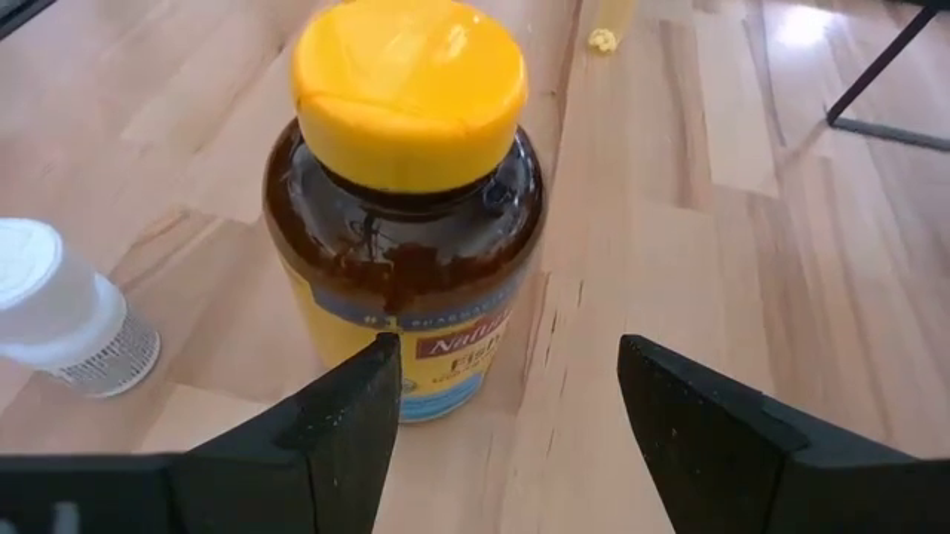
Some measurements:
<question>Tell the distance of the fingers tips to the dark amber bottle at (404,184). Roughly is fine.</question>
<answer>5 centimetres</answer>
<question>To line the hand up with the yellow cap at (410,76), how far left or right, and how far up or down? Roughly is fine.</question>
<answer>2 centimetres to the left; 6 centimetres up</answer>
<question>Sideways adjustment for the white bottle at (74,334)? Roughly is fine.</question>
<answer>14 centimetres to the left</answer>
<question>How far does the arm still need to advance before the fingertips are even with the white bottle at (74,334)? Roughly is fine.</question>
<answer>4 centimetres</answer>
